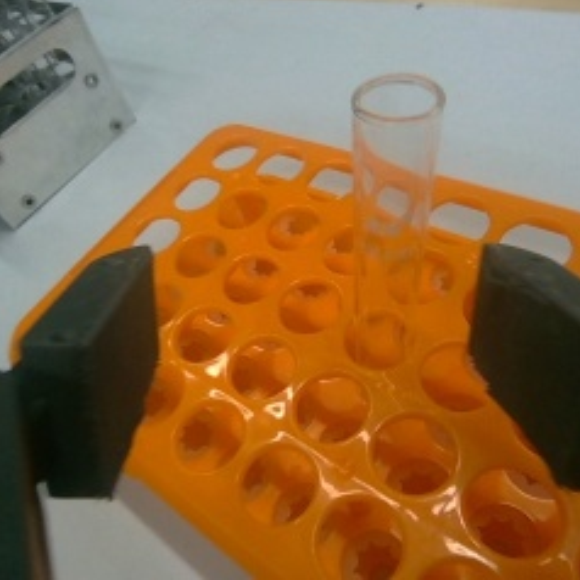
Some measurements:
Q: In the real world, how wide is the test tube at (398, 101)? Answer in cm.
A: around 1.4 centimeters
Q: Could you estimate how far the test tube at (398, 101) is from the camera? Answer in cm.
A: around 9.0 centimeters
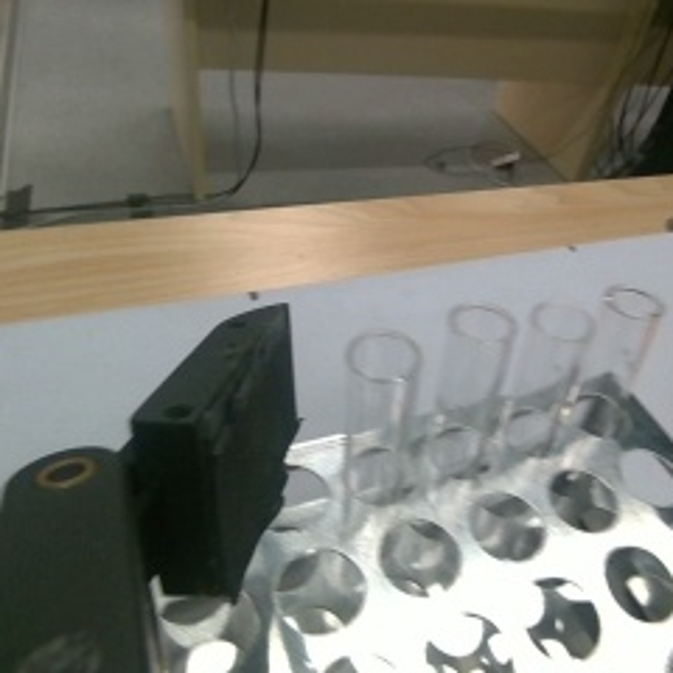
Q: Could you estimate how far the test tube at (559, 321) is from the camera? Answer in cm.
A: around 14.5 centimeters
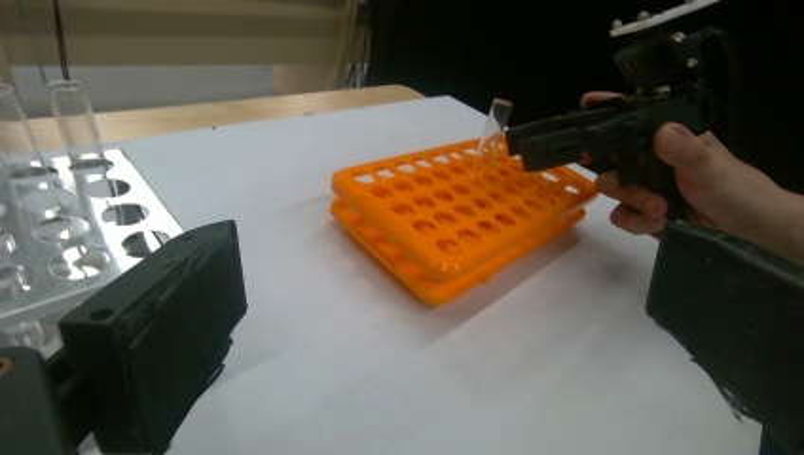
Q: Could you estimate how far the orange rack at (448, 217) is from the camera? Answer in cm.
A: around 30.0 centimeters
